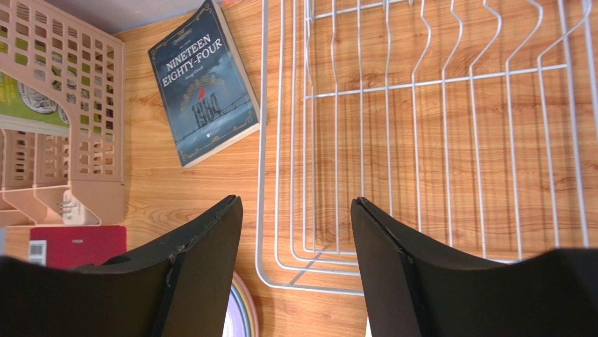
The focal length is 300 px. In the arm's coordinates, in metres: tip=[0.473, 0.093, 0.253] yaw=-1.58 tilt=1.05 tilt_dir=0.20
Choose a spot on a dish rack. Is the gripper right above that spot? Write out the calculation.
Dish rack: pixel (430, 106)
Where the gripper would land: (361, 204)
Offset right in the image ≈ 0.085 m
Offset up in the image ≈ 0.112 m
Image right, in the arm's axes = (cos(yaw), sin(yaw)) = (cos(-1.58), sin(-1.58)) = (-0.009, -1.000)
Image up, in the arm's axes = (-sin(yaw), cos(yaw)) = (1.000, -0.009)
Move = offset right * image right + offset up * image up = 0.085 * (-0.009, -1.000) + 0.112 * (1.000, -0.009) = (0.111, -0.086) m
Target = tip + move = (0.473, 0.093) + (0.111, -0.086) = (0.584, 0.007) m
Distance to move = sqrt(0.111^2 + (-0.086)^2) = 0.140 m
Lined up (within 0.02 m)? 0.140 >= 0.02, so no
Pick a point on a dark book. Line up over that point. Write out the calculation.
Dark book: pixel (204, 85)
Where the gripper would land: (361, 204)
Offset right in the image ≈ -0.219 m
Offset up in the image ≈ 0.176 m
Image right, in the arm's axes = (cos(yaw), sin(yaw)) = (cos(-1.58), sin(-1.58)) = (-0.009, -1.000)
Image up, in the arm's axes = (-sin(yaw), cos(yaw)) = (1.000, -0.009)
Move = offset right * image right + offset up * image up = -0.219 * (-0.009, -1.000) + 0.176 * (1.000, -0.009) = (0.178, 0.217) m
Target = tip + move = (0.473, 0.093) + (0.178, 0.217) = (0.651, 0.310) m
Distance to move = sqrt(0.178^2 + 0.217^2) = 0.281 m
Lined up before the move (within 0.02 m)? 0.281 >= 0.02, so no
